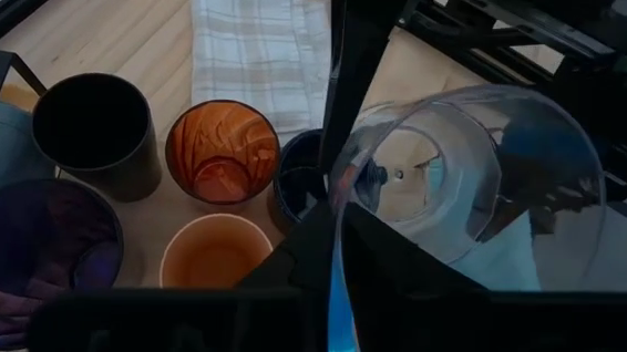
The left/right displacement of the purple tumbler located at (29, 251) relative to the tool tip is 0.21 m left.
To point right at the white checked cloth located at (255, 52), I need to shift 0.08 m left and 0.03 m up.
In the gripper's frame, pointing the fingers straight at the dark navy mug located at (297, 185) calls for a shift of 0.02 m left and 0.08 m down.
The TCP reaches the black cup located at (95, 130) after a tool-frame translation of 0.19 m left, 0.02 m down and 0.19 m forward.
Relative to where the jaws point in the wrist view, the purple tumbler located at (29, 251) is 0.09 m down.
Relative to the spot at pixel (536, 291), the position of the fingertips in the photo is higher.
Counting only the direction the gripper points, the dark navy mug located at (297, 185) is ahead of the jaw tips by 0.22 m.
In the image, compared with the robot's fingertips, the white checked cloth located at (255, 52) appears higher.
